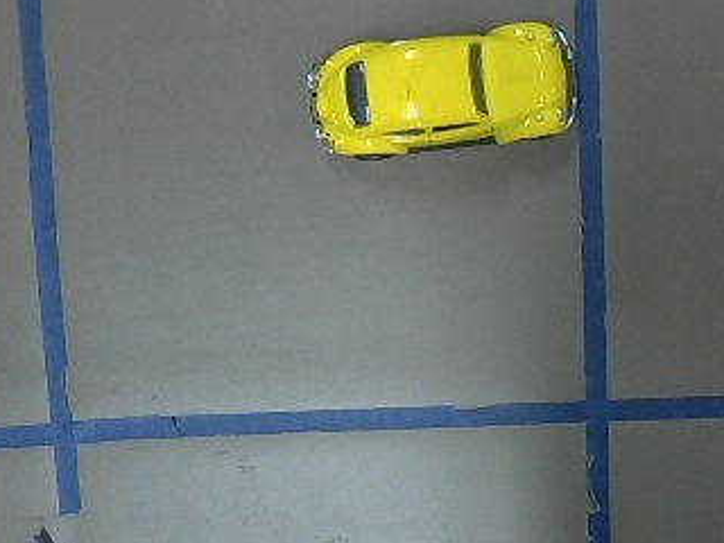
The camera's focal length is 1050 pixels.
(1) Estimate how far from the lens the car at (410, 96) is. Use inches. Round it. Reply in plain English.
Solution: The car at (410, 96) appears at a camera distance of 17 inches.
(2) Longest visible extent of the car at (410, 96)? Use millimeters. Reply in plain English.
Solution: At its longest, the car at (410, 96) measures roughly 111 millimeters.
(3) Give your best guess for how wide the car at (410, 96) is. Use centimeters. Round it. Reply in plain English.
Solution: The real-world width of the car at (410, 96) is close to 4 centimeters.
